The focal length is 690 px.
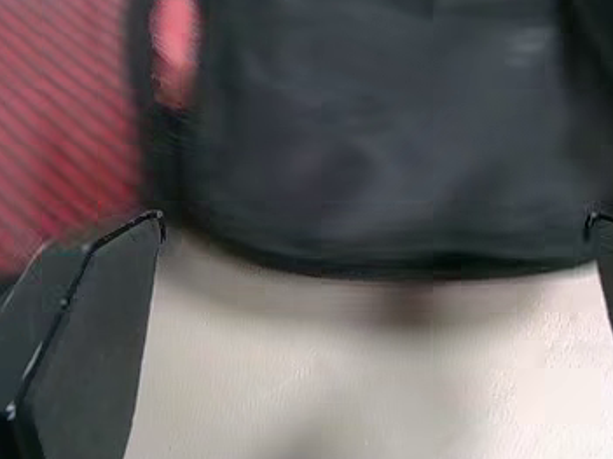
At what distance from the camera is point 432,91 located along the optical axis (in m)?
0.19

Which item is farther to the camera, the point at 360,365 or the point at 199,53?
the point at 199,53

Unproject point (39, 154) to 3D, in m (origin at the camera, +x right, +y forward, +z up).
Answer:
(-0.063, 0.164, 0.018)

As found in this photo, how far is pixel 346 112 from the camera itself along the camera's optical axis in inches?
7.03

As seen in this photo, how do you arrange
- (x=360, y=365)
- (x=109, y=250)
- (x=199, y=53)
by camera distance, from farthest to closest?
(x=199, y=53) > (x=360, y=365) > (x=109, y=250)

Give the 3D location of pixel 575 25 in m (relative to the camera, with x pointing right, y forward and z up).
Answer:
(0.081, 0.202, 0.062)

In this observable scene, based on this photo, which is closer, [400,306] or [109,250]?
[109,250]

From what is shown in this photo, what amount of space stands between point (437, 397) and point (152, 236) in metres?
0.07

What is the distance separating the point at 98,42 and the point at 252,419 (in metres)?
0.11

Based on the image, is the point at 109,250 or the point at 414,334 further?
the point at 414,334

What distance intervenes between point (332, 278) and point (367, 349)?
0.02m

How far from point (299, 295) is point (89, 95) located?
76 millimetres

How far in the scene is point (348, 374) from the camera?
0.14 meters

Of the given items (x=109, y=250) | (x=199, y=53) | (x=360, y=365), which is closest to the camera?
(x=109, y=250)

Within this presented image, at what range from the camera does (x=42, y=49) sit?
7.15 inches

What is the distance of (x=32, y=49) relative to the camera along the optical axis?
0.18 metres

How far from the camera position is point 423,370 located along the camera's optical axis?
14.5cm

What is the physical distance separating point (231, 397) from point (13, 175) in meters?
0.07

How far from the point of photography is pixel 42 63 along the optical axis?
17.9 cm

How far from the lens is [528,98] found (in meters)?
0.19

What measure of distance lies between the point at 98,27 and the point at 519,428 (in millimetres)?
146

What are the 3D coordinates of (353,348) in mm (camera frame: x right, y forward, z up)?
(10, 146, -25)

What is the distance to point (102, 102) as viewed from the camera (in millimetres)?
173
